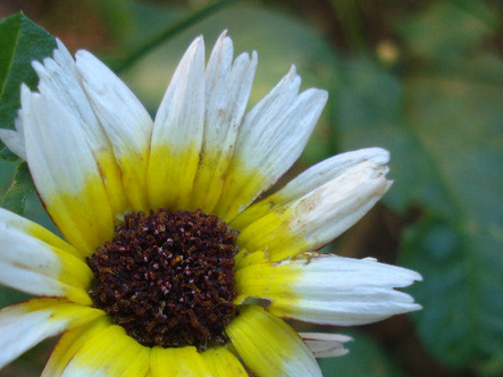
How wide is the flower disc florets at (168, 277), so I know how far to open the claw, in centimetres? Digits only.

1.5

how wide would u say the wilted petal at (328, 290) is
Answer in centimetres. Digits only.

0.7

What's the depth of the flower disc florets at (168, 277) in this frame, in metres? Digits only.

0.116

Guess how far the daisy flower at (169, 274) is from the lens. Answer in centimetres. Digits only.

11.6

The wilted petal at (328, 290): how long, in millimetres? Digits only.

18

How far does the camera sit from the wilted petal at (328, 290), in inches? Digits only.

4.1

